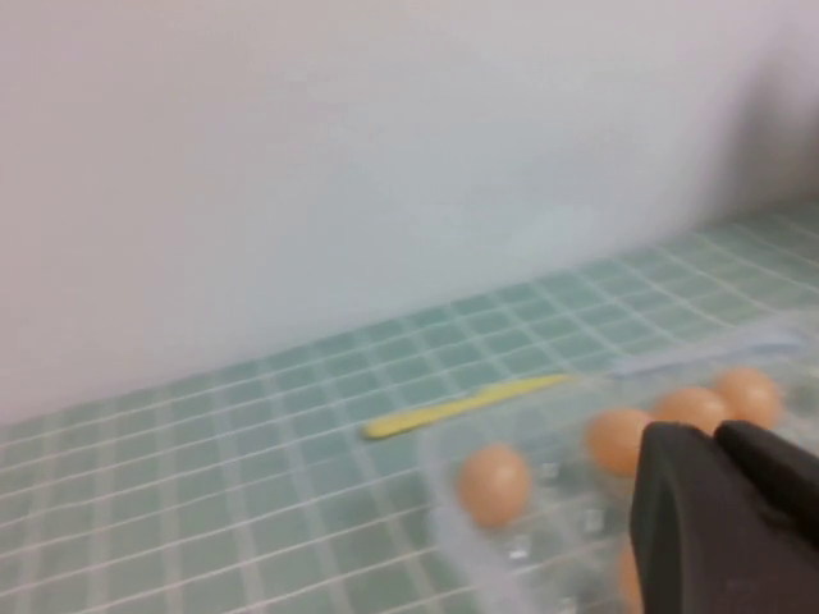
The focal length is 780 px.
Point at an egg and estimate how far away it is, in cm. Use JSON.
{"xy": [493, 479], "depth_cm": 46.5}
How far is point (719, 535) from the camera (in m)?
0.079
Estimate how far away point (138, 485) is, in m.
0.609
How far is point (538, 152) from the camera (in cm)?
74.4
